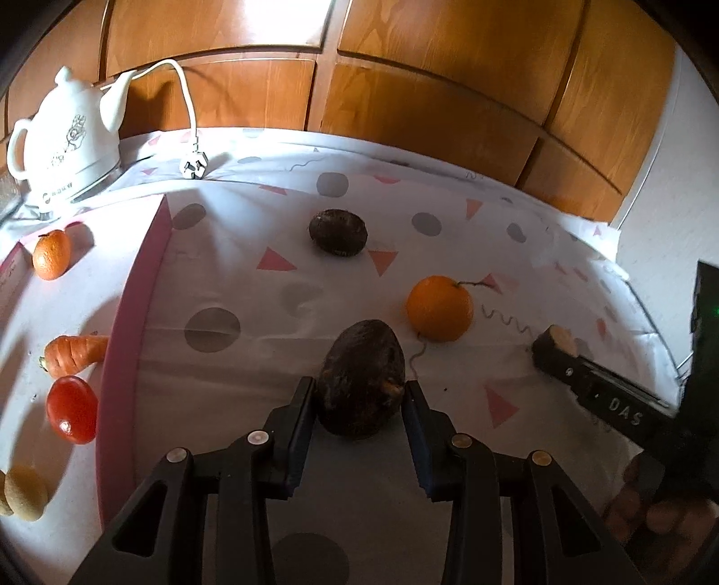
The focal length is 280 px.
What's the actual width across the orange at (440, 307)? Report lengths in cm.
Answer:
Approximately 4cm.
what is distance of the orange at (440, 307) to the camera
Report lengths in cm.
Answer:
Approximately 15cm.
